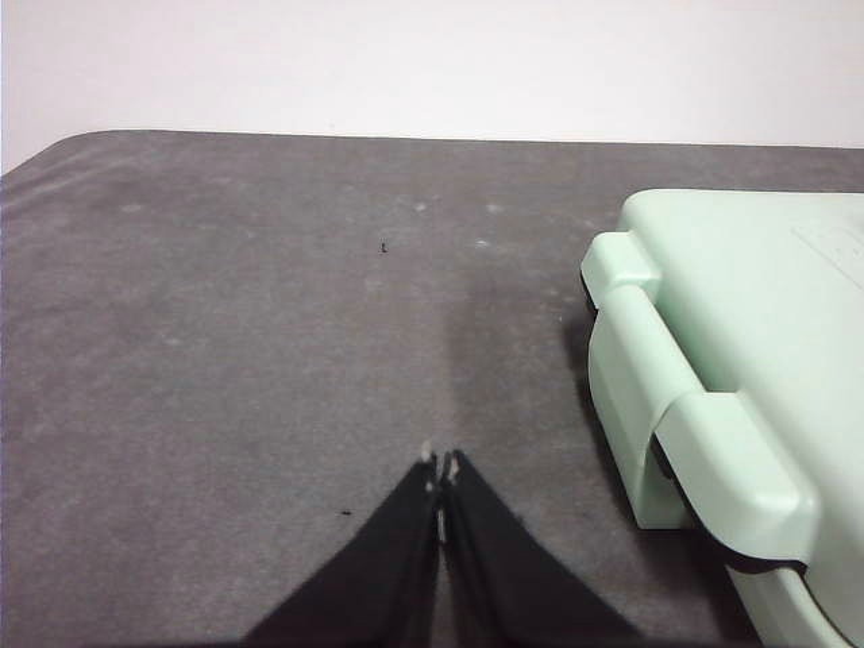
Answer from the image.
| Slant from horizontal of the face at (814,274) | 1 deg |
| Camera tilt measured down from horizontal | 34 deg |
